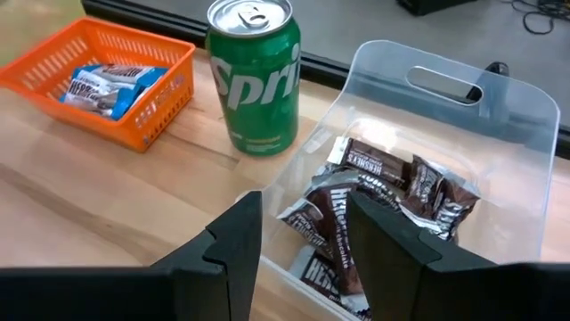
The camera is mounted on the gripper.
1. Robot, how far forward along the gripper's axis is the can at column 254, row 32 from your fingertips? Reply in plain English.
0.091 metres in the pointing direction.
2. The gripper needs to line up with the orange bin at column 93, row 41; what side-to-side move does that take? Reply in plain English.
0.223 metres left, approximately.
3. Should the arm shift up or down, in the image from its camera, to be aimed at the can? Reply in plain English.
Up, in the image.
